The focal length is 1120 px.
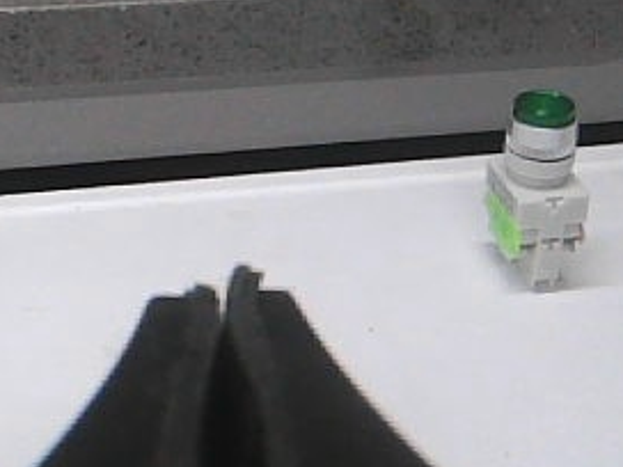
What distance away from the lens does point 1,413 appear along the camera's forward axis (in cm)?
40.0

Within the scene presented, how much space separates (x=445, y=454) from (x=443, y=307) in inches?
3.23

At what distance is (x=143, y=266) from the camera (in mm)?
480

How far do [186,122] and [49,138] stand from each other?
65 mm

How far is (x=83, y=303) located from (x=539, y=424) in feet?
0.59

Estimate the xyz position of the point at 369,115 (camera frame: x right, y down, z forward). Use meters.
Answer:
(0.029, -0.058, 0.552)

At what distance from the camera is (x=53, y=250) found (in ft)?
1.59

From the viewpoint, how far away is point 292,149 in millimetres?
557

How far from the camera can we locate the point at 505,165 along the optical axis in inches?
18.61

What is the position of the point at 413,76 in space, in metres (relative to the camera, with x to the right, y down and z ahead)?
(0.049, -0.076, 0.543)

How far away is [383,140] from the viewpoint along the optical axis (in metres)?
0.56

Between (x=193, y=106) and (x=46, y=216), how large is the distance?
8.5cm

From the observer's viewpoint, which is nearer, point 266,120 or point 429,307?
point 429,307

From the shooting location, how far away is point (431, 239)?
1.681 feet

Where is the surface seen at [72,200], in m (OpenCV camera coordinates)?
(-0.112, -0.015, 0.520)

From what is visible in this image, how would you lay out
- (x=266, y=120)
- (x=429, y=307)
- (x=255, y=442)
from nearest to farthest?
(x=255, y=442) < (x=429, y=307) < (x=266, y=120)

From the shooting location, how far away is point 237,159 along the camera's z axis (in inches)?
21.81

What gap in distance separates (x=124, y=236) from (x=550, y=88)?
0.23 metres

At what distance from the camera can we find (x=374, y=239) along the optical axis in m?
0.51

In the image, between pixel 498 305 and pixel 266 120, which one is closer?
pixel 498 305

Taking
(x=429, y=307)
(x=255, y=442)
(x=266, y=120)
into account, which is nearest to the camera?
(x=255, y=442)

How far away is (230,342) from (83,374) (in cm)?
32.0
